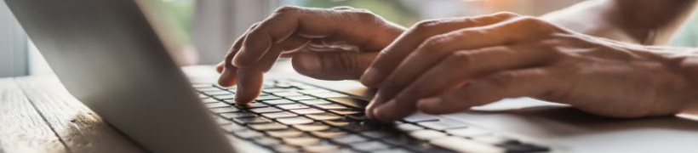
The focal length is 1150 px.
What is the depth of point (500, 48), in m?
0.58
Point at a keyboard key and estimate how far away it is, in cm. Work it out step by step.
Pixel: (443, 125)
Opposite edges: (417, 123), (467, 125)
Span in pixels = sqrt((467 - 417)**2 + (125 - 123)**2) = 50 px
Actual span ~ 2.3 cm
Depth = focal length * actual span / span in pixels = 1150 * 2.3 / 50 = 52.9 cm
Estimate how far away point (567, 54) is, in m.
0.60
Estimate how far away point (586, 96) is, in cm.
58.6
